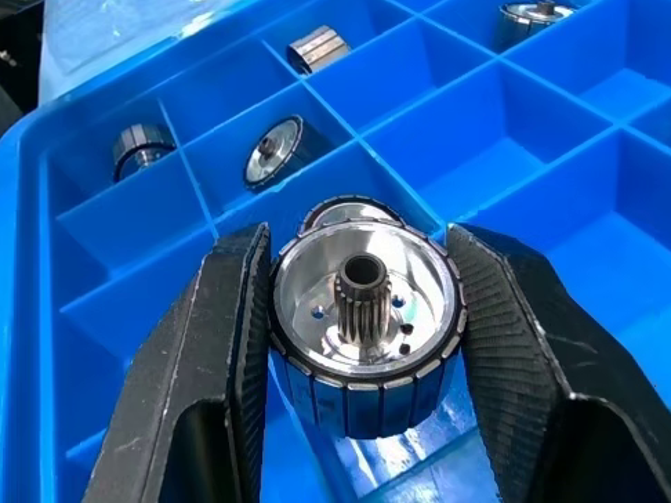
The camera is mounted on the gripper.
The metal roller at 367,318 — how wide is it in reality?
3.0cm

